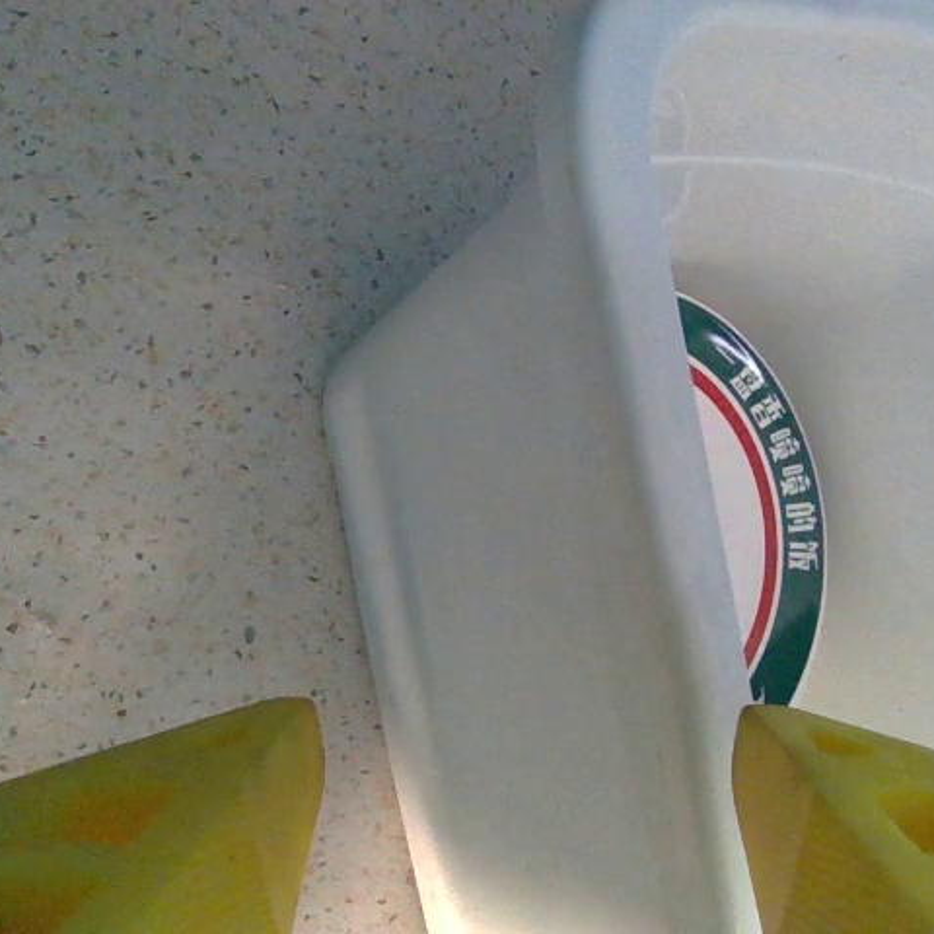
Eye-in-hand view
* **the translucent white rectangular plastic bin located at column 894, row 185 horizontal side vs hand:** right
* **the translucent white rectangular plastic bin distance along gripper axis:** 0.180 meters
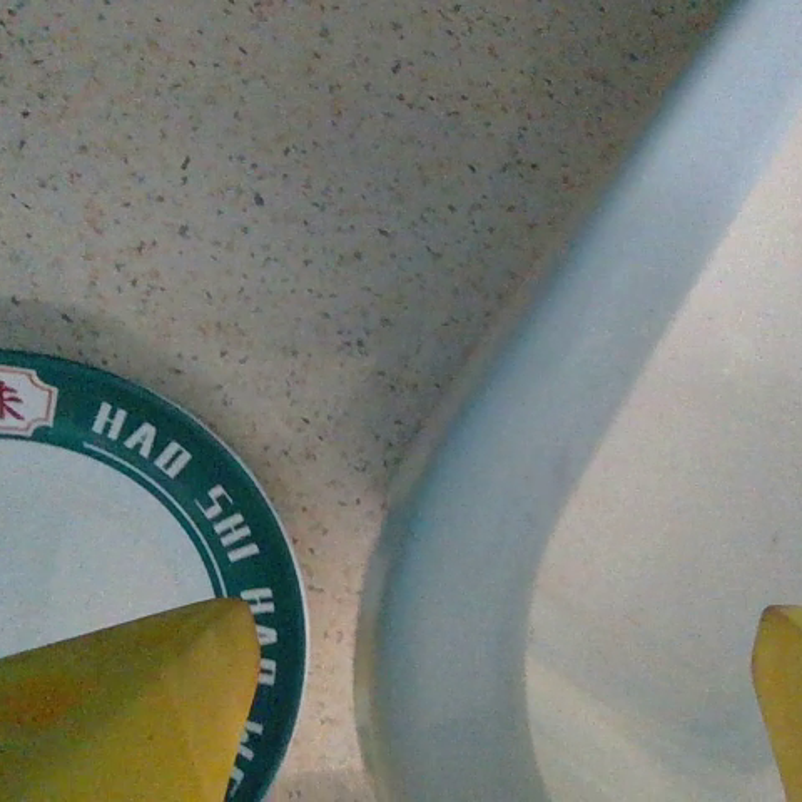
* **the lettered plate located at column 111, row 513 horizontal side vs hand:** left
* **the lettered plate distance along gripper axis:** 0.093 meters
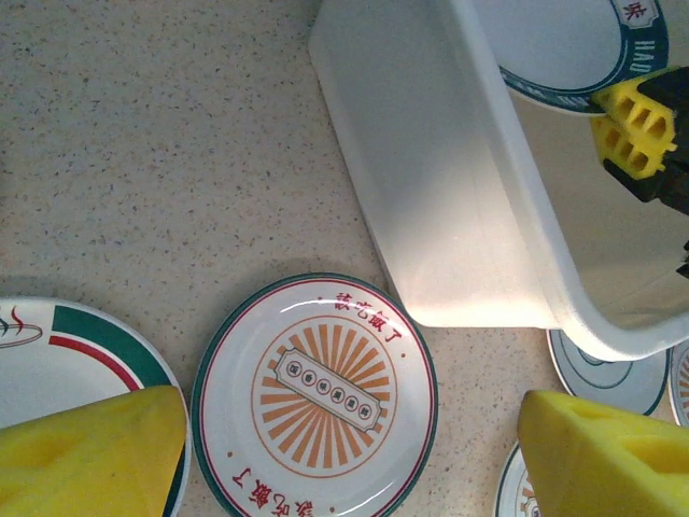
* **the lettered plate located at column 314, row 399 horizontal side vs hand:** left
* **the plastic bin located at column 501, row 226 distance along gripper axis:** 0.137 meters
